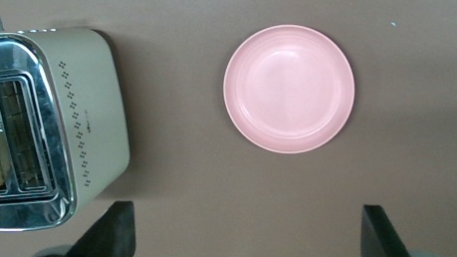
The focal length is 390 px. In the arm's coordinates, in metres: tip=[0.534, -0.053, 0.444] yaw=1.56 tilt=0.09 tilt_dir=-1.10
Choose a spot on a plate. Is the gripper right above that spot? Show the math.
Plate: pixel (288, 81)
Where the gripper would land: (289, 82)
Error right in the picture ≈ -0.002 m
Error up in the picture ≈ 0.003 m
Picture right, in the arm's axes = (cos(yaw), sin(yaw)) = (cos(1.56), sin(1.56)) = (0.011, 1.000)
Picture up, in the arm's axes = (-sin(yaw), cos(yaw)) = (-1.000, 0.011)
Move = error right × picture right + error up × picture up = -0.002 × (0.011, 1.000) + 0.003 × (-1.000, 0.011) = (-0.003, -0.002) m
New position = tip + move = (0.534, -0.053) + (-0.003, -0.002) = (0.531, -0.055) m
Distance to move = √((-0.003)² + (-0.002)²) = 0.004 m
Lined up (within 0.02 m)? 0.004 < 0.02, so yes
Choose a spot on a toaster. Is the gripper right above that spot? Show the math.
Toaster: pixel (47, 85)
Where the gripper would land: (289, 82)
Error right in the picture ≈ -0.282 m
Error up in the picture ≈ 0.023 m
Picture right, in the arm's axes = (cos(yaw), sin(yaw)) = (cos(1.56), sin(1.56)) = (0.011, 1.000)
Picture up, in the arm's axes = (-sin(yaw), cos(yaw)) = (-1.000, 0.011)
Move = error right × picture right + error up × picture up = -0.282 × (0.011, 1.000) + 0.023 × (-1.000, 0.011) = (-0.026, -0.282) m
New position = tip + move = (0.534, -0.053) + (-0.026, -0.282) = (0.508, -0.335) m
Distance to move = √((-0.026)² + (-0.282)²) = 0.283 m
Lined up (within 0.02 m)? 0.283 ≥ 0.02, so no
